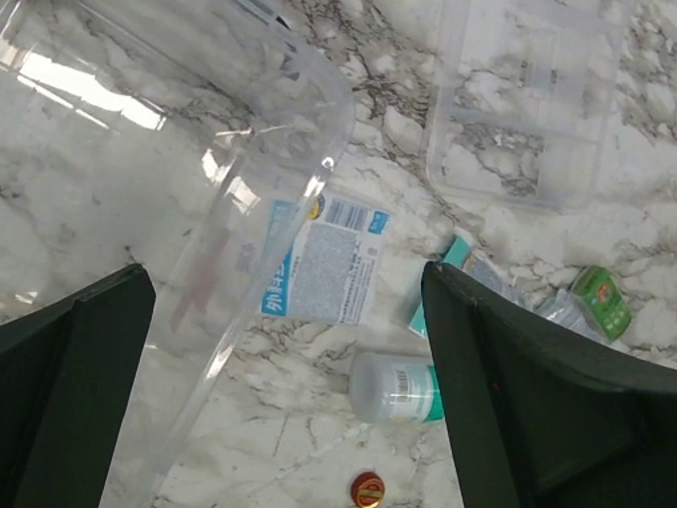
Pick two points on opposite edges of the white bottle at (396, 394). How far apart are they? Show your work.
True size: about 4.0 cm
Edge pixels: (396, 356), (396, 420)
Size in the image = 420 - 356 = 64 px
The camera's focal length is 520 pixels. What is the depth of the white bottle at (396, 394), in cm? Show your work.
Depth = focal length * true size / size in the image = 520 * 4.0 / 64 = 32.5 cm
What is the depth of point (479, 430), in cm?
10.3
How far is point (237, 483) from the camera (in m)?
0.351
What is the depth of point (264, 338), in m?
0.346
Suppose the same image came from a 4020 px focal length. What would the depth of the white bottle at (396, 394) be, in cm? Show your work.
Depth = focal length * true size / size in the image = 4020 * 4.0 / 64 = 251.2 cm
